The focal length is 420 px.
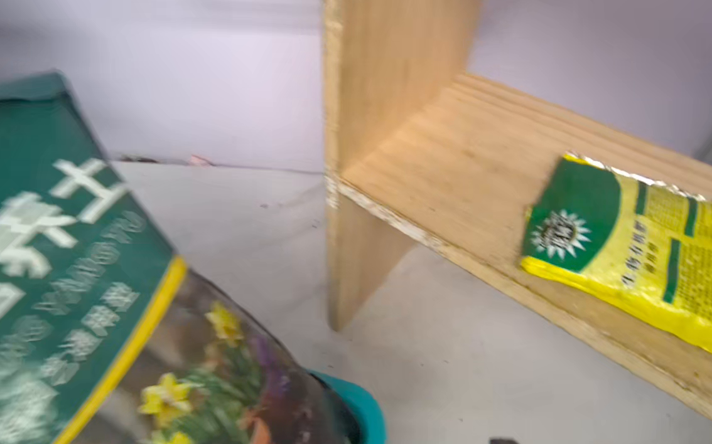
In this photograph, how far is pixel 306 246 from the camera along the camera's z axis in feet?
1.802

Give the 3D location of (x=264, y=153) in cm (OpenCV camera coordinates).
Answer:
(-13.6, -9.5, 62.2)

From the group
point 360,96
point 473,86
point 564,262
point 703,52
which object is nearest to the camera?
point 564,262

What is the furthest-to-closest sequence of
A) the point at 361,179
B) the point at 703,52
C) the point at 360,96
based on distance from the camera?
the point at 703,52 → the point at 361,179 → the point at 360,96

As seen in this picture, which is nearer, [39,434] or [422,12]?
[39,434]

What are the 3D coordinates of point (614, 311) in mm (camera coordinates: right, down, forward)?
(147, 48, 245)

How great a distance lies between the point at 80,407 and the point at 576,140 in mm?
374

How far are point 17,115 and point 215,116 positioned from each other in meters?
0.376

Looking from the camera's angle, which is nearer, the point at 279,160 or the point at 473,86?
the point at 473,86

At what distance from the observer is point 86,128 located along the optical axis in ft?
0.788

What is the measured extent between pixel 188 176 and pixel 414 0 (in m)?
0.459

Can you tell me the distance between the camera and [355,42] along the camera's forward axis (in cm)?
25.2

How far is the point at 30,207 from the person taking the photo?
204mm

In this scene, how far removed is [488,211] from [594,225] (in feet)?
0.210

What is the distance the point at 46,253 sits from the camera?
0.201 meters

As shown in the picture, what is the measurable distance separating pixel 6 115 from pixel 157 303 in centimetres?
11.9

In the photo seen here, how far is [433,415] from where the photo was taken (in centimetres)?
41.7

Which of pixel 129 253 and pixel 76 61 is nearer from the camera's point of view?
pixel 129 253

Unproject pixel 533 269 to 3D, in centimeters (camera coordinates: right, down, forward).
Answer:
(10.4, 2.6, 25.2)

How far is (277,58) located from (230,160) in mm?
179

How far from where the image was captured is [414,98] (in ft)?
1.152

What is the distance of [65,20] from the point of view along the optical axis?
50.7cm

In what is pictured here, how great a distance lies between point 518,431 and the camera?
0.411 meters
